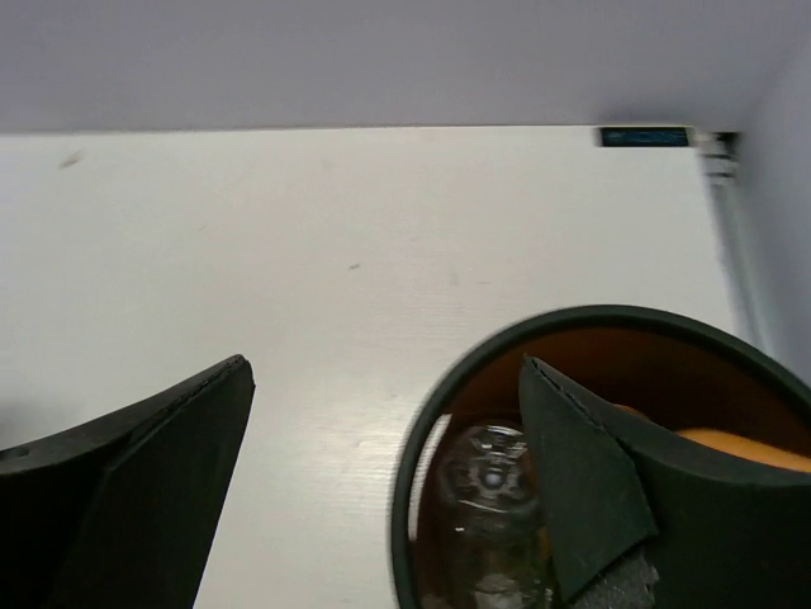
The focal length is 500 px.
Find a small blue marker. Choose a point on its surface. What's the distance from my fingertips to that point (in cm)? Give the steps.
Where the fingertips would meet: at (384, 367), depth: about 14.9 cm
Small blue marker: at (645, 136), depth: about 59.6 cm
Ahead = object depth - fingertip depth = 59.6 - 14.9 = 44.7 cm
Right of the fingertips: about 29.6 cm
Down from the fingertips: about -22.9 cm
Total distance = sqrt(ahead^2 + right^2 + down^2) = sqrt(44.7^2 + 29.6^2 + (-22.9)^2) = 58.3 cm
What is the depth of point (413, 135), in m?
0.64
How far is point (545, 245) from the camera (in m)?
0.54
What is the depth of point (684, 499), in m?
0.06
